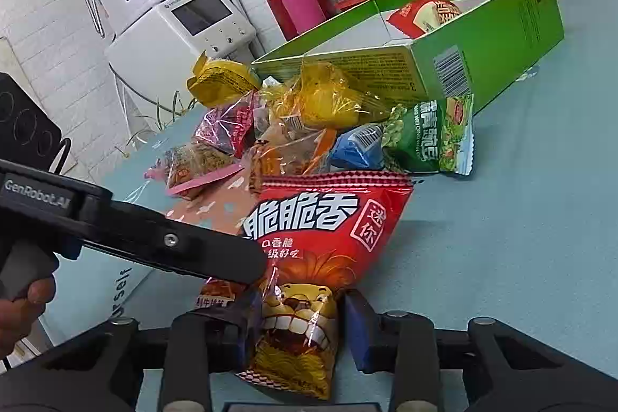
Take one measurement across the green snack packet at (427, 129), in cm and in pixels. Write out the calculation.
Real span ≈ 4.0 cm
Opposite edges: (427, 101), (427, 172)
Span in the image = 172 - 101 = 71 px
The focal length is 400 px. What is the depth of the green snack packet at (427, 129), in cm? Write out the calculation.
Depth = focal length * real span / span in the image = 400 * 4.0 / 71 = 22.5 cm
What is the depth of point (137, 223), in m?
0.13
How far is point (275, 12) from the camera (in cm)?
81.7
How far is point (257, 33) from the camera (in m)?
1.04
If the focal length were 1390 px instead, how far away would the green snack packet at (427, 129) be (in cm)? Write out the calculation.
Depth = focal length * real span / span in the image = 1390 * 4.0 / 71 = 78.3 cm
